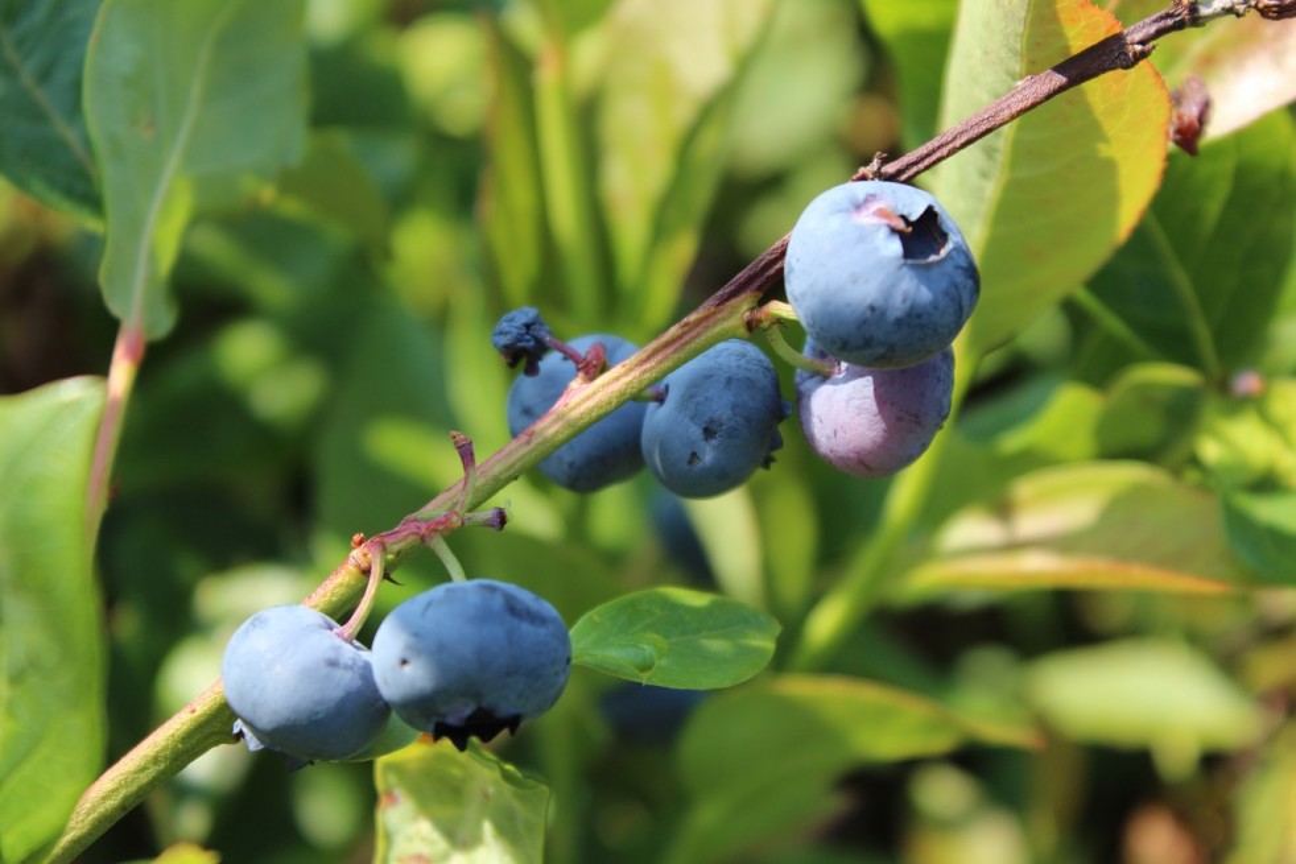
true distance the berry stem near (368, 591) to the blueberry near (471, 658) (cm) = 1
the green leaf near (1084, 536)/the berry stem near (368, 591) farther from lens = green leaf
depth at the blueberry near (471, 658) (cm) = 14
